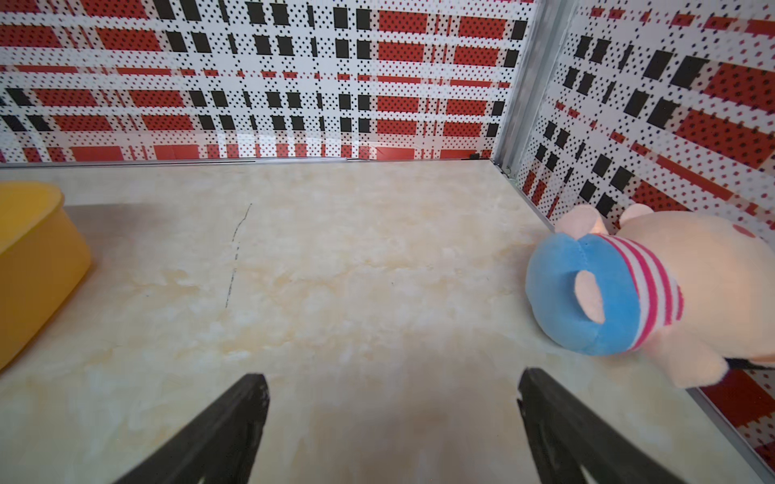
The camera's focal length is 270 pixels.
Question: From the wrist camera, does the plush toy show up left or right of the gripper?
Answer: Right

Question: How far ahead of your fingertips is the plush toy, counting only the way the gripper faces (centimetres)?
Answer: 8.7 centimetres

